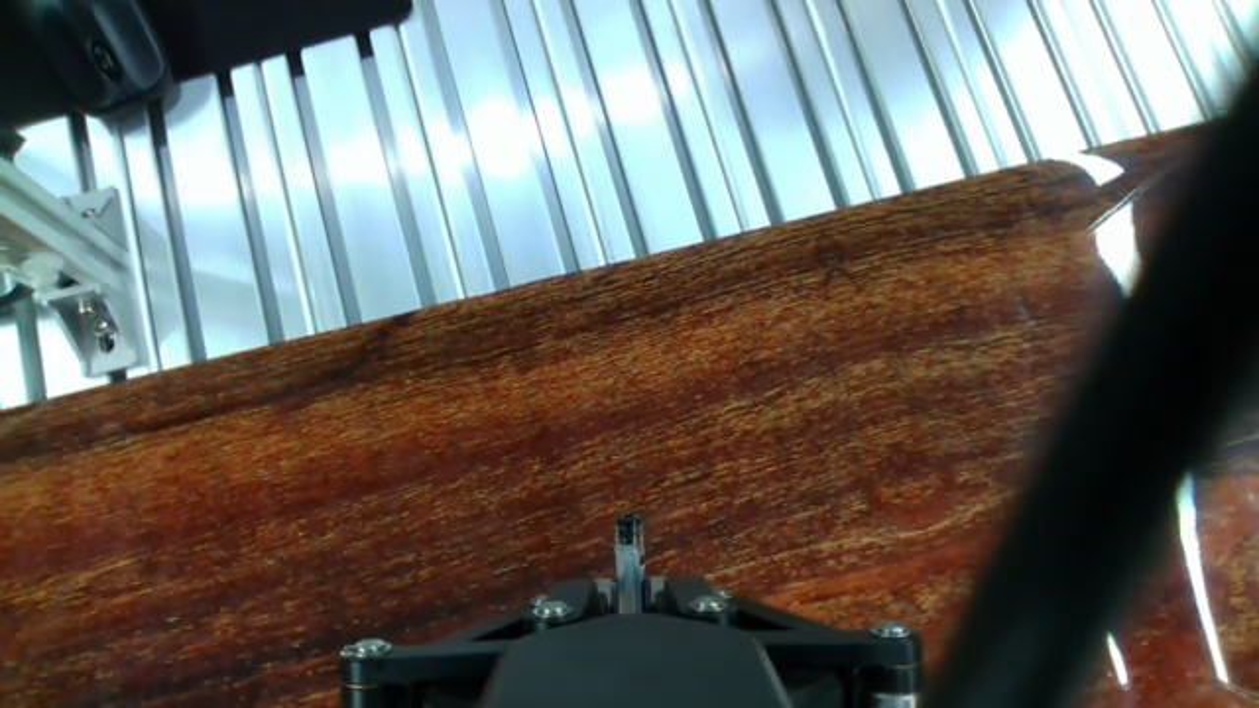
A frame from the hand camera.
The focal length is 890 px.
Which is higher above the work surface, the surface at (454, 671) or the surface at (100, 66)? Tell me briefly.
It's the surface at (454, 671).
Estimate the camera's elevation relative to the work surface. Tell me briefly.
The camera is at 46.7 cm.
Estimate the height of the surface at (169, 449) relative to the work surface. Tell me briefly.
Its height is 0.0 cm.
